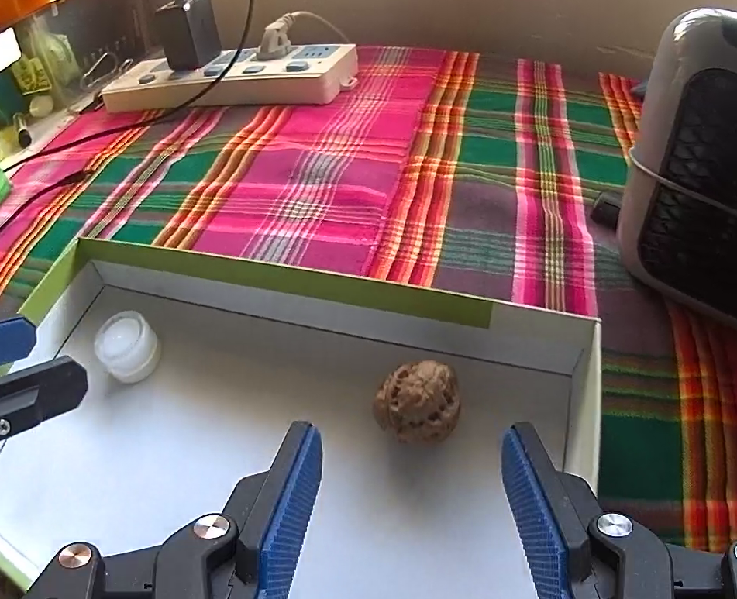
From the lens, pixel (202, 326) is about 21 cm away.
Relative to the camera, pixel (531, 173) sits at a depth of 27 cm.
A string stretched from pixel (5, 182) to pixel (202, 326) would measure 30 cm.
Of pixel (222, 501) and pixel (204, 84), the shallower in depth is pixel (222, 501).
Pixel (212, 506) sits 15 cm from the camera.
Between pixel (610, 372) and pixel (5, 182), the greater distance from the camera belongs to pixel (5, 182).
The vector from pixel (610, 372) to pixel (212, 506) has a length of 16 cm.
